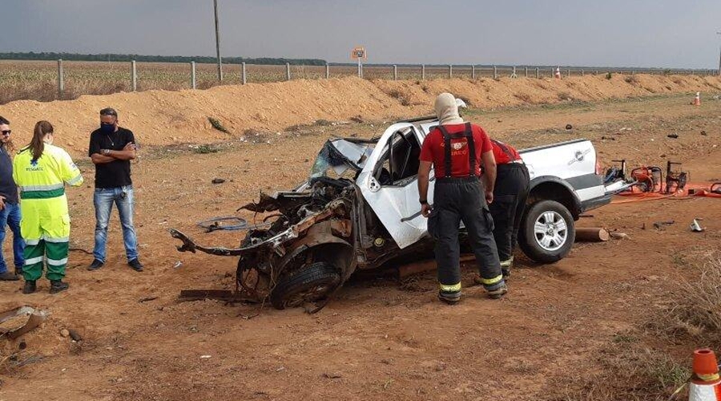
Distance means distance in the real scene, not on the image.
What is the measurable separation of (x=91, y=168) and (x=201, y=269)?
938cm

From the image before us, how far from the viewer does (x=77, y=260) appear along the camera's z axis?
8.78 meters

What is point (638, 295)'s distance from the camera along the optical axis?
6266 millimetres

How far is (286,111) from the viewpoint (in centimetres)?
2720

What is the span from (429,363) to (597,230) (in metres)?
4.22

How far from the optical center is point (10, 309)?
6855 mm

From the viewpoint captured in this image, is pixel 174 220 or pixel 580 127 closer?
pixel 174 220

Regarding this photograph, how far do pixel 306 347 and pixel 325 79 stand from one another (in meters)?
27.6

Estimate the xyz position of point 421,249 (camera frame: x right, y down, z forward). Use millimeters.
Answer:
(627, 504, 7176)

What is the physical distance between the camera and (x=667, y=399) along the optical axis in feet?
13.8

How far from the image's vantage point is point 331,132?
24.1 meters

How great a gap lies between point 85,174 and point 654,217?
11822mm

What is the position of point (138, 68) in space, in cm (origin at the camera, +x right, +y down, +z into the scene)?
(-2182, -1294, 6888)

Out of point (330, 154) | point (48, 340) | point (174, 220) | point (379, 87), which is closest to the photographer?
point (48, 340)

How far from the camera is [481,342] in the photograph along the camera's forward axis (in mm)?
5406

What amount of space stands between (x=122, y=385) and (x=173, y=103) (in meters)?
20.2

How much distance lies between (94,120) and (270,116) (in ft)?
22.5

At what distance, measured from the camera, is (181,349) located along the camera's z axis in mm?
5805

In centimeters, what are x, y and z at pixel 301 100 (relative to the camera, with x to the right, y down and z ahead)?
(-243, -411, 2894)

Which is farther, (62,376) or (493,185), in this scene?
(493,185)

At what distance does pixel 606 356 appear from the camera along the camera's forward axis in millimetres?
4938

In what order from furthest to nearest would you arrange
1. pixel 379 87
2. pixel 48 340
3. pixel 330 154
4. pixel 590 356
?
pixel 379 87
pixel 330 154
pixel 48 340
pixel 590 356
